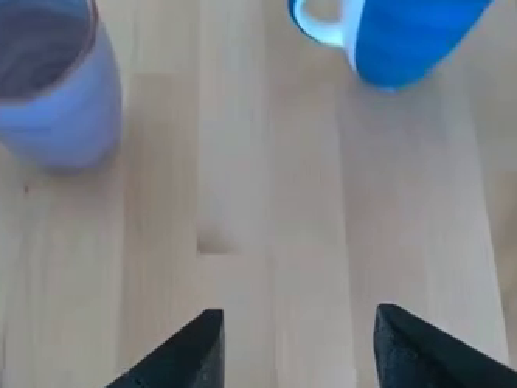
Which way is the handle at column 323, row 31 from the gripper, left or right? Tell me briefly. Right, judging by the image.
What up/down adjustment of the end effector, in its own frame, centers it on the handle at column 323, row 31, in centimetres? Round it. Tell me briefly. Nudge it 7 cm up.
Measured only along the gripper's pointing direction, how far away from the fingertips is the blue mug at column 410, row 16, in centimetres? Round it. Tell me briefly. Close to 20 cm.
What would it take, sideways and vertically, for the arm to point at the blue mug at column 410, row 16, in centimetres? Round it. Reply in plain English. 7 cm to the right and 8 cm up in the gripper's own frame.
